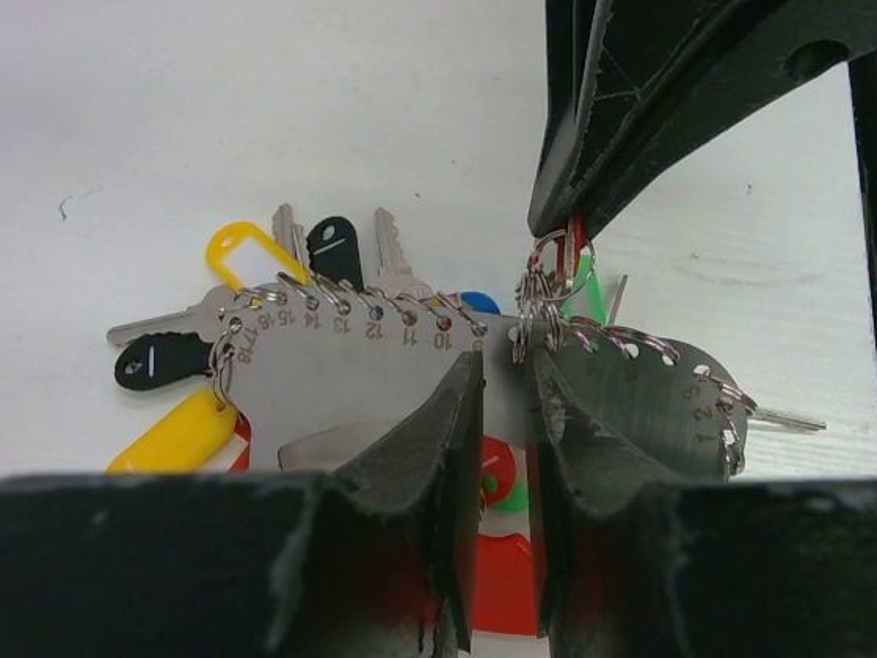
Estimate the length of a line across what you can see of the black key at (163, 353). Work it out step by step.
Physical size: about 1.8 cm
Edge pixels: (163, 333), (163, 385)
Apparent size = 385 - 333 = 52 px
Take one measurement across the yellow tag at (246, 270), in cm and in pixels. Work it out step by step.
Physical size: about 2.2 cm
Edge pixels: (231, 286), (275, 243)
Apparent size = sqrt((275 - 231)^2 + (286 - 243)^2) = 62 px
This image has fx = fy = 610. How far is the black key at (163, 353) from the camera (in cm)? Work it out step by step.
Distance from the camera = focal length * physical size / apparent size = 610 * 1.8 / 52 = 21.1 cm
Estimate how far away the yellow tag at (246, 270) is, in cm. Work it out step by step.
Distance from the camera = focal length * physical size / apparent size = 610 * 2.2 / 62 = 21.6 cm
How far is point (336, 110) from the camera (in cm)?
25.3
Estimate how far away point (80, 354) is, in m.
0.208
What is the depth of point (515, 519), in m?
0.163
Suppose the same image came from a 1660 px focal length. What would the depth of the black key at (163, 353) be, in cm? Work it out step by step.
Distance from the camera = focal length * physical size / apparent size = 1660 * 1.8 / 52 = 57.5 cm
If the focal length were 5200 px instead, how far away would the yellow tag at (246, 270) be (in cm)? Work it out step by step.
Distance from the camera = focal length * physical size / apparent size = 5200 * 2.2 / 62 = 184.5 cm
